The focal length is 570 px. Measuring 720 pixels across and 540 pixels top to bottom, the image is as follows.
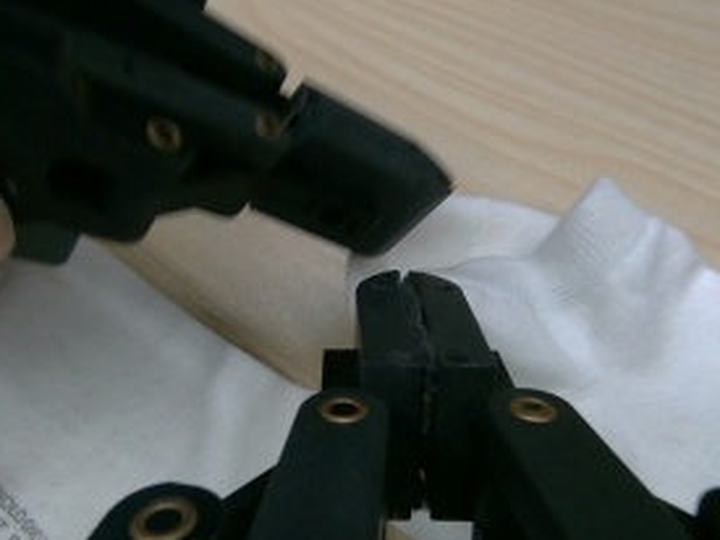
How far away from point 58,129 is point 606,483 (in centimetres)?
7.4

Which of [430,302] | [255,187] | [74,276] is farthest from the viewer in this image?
[74,276]

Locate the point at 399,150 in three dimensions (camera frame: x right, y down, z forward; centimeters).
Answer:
(0.8, -2.3, 11.2)

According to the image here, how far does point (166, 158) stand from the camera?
0.067 m

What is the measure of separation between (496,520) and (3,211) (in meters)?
0.077

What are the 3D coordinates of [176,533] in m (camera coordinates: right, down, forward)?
(-0.021, 0.030, 0.065)

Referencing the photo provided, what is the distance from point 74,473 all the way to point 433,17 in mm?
195

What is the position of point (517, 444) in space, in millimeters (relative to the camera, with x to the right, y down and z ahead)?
(21, 23, 75)

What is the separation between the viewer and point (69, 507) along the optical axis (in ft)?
0.420

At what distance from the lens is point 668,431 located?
4.91 inches

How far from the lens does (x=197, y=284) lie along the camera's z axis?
0.525 feet

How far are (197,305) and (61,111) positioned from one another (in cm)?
10.0

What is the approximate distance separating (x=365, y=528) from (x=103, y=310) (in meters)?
0.120

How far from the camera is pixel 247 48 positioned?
91mm

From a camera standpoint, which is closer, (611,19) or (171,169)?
(171,169)

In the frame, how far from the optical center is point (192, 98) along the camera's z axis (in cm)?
7.3

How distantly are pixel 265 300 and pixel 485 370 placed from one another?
82 mm

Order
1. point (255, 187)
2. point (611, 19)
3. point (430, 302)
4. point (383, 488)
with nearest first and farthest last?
point (383, 488)
point (255, 187)
point (430, 302)
point (611, 19)

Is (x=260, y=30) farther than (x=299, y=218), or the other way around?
(x=260, y=30)

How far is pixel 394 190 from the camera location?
11.3cm

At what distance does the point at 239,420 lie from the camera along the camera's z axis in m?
0.137

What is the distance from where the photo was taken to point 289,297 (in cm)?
15.6

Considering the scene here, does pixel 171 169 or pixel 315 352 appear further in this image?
pixel 315 352
